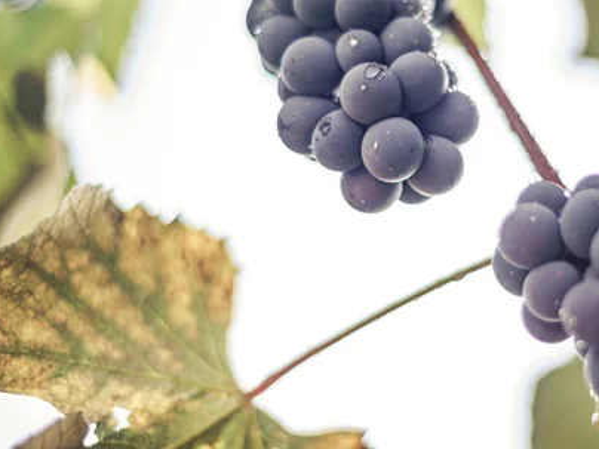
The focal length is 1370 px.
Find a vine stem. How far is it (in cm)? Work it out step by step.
Position in the image: (363, 323)
Edges: (245, 394), (491, 261)
Span in the image = √((491 - 245)² + (394 - 261)²) = 280 px
True span ≈ 7.5 cm
Depth = focal length · true span / span in the image = 1370 · 7.5 / 280 = 36.7 cm
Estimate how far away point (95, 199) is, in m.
0.381
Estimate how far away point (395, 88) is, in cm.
32.4
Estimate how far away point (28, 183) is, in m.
0.532
